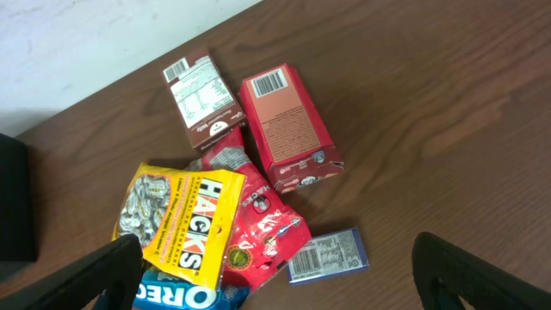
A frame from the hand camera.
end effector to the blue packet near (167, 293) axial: 11.4 cm
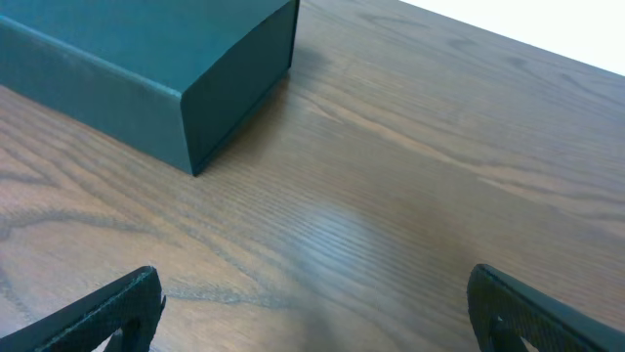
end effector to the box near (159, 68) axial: 13.6 cm
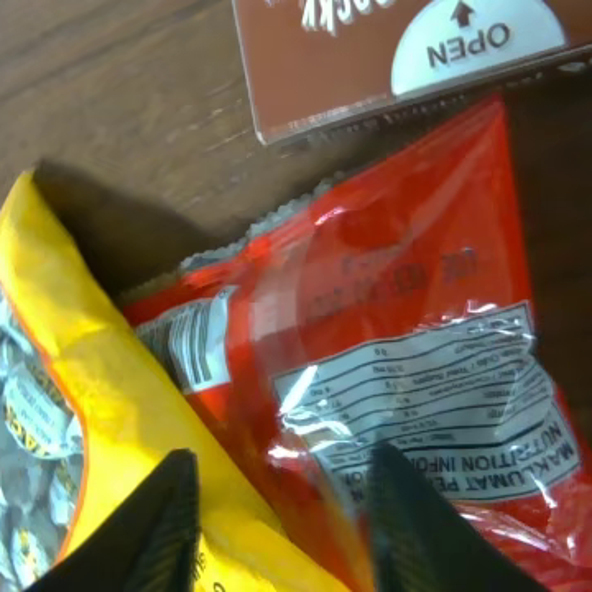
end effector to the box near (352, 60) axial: 2.6 cm
